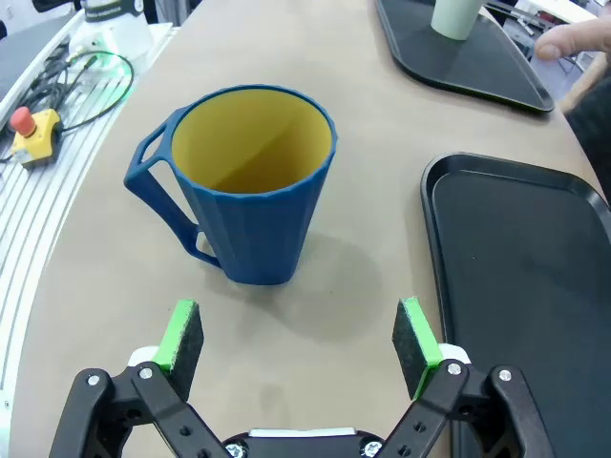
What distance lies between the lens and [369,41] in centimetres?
43.0

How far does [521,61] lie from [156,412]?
2.194 ft

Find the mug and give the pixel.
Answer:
(251, 186)

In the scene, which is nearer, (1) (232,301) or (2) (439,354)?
(2) (439,354)

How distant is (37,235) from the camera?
0.396 m

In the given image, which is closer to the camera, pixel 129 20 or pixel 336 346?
pixel 336 346

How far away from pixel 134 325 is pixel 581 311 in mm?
377

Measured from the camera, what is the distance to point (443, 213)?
28.0 cm

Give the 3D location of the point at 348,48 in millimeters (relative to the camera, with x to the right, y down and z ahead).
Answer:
(57, -253, 413)

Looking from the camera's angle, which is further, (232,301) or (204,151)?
(232,301)

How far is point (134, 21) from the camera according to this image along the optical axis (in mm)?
531

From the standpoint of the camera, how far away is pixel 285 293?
0.238 m

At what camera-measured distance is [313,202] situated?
0.165 meters

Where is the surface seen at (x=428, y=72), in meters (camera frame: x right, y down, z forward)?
(0.159, -0.215, 0.397)

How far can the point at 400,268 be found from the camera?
0.835 feet

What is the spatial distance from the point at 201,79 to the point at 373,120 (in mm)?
201

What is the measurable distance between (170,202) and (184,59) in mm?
288

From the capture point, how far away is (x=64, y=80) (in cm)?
51.0
